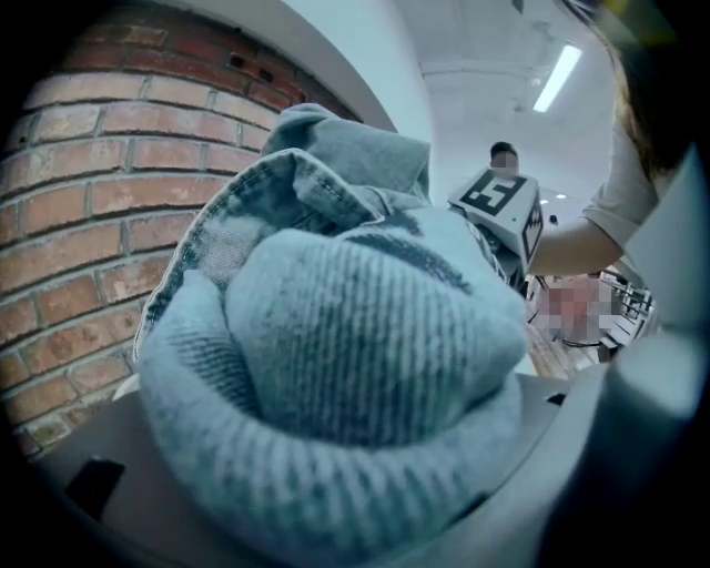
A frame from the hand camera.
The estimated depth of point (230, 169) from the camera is 22.1 centimeters.
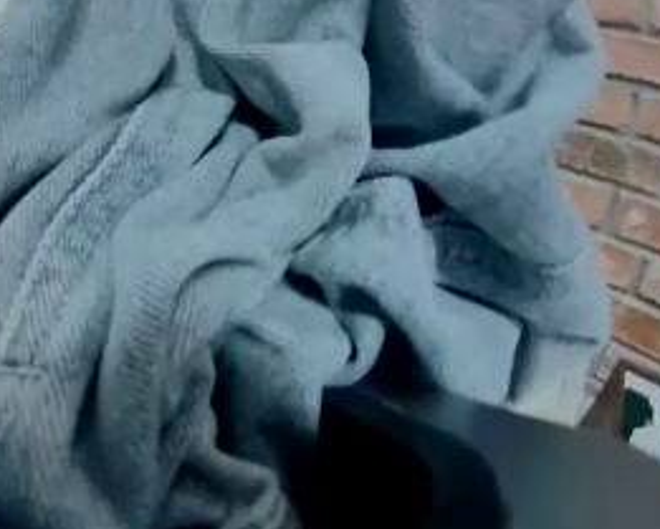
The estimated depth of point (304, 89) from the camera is 9.1 centimeters.
